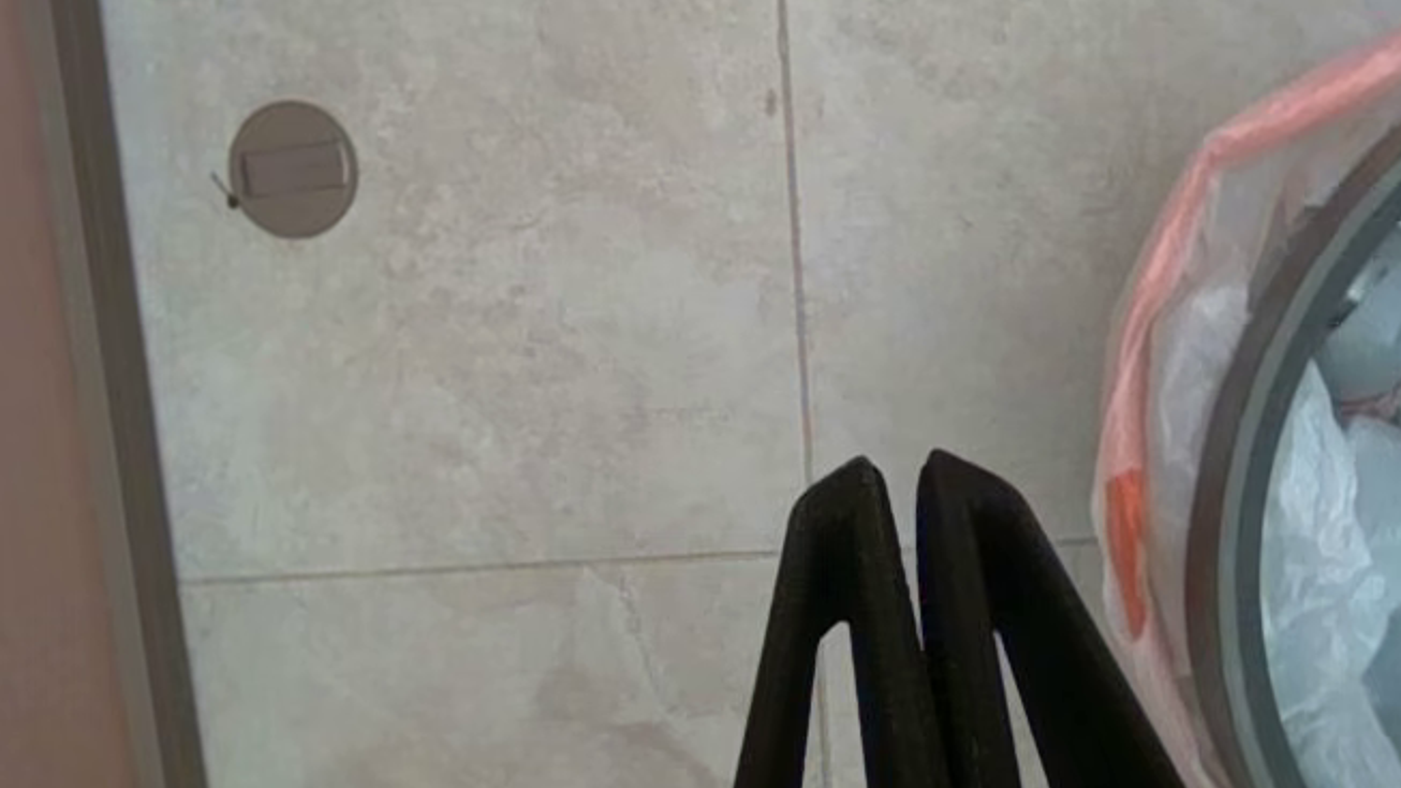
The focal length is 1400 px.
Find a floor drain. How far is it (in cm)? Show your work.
Pixel: (288, 157)
Endpoints: (234, 140), (353, 199)
Size in pixels = √((353 − 234)² + (199 − 140)²) = 133 px
True size ≈ 6.1 cm
Distance from the camera = focal length × true size / size in pixels = 1400 × 6.1 / 133 = 64.2 cm
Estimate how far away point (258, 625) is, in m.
0.662
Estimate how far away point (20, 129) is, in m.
0.580
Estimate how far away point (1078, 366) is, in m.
0.606
